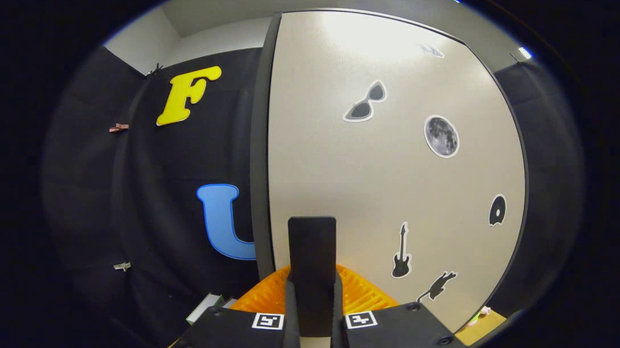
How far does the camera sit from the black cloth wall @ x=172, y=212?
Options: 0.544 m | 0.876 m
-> 0.544 m
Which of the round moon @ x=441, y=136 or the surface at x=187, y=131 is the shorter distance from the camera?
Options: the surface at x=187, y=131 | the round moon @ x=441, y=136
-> the round moon @ x=441, y=136
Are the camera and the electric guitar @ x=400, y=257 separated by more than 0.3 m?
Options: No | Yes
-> No
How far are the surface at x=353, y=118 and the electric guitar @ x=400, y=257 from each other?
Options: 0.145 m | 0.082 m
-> 0.145 m
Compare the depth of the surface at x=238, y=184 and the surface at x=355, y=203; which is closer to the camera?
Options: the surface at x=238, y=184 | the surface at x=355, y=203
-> the surface at x=355, y=203
